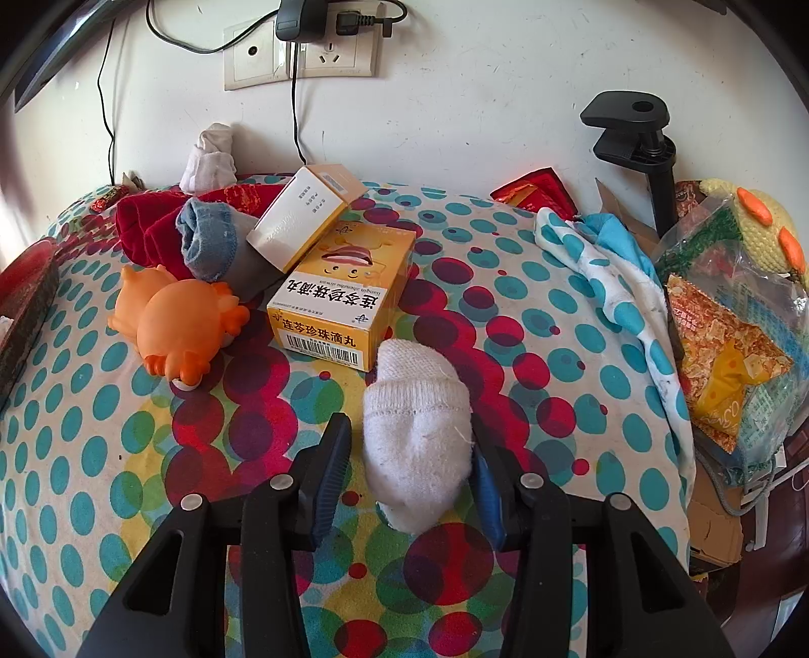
(1) Is the white sock @ 417,451's width bigger than 5 cm?
[A] Yes
[B] No
Solution: [B] No
(2) The white sock @ 417,451 — depth?
[A] 29.6 cm
[B] 54.3 cm
[C] 8.8 cm
[D] 16.1 cm
Solution: [C] 8.8 cm
